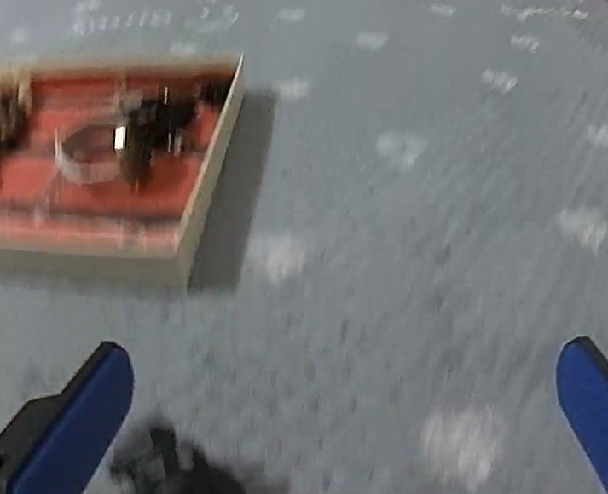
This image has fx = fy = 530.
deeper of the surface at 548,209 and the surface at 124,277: The surface at 548,209
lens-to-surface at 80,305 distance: 27.2 cm
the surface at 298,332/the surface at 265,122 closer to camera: The surface at 298,332
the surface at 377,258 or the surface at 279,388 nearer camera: The surface at 279,388
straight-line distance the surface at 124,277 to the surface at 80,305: 3.0 cm
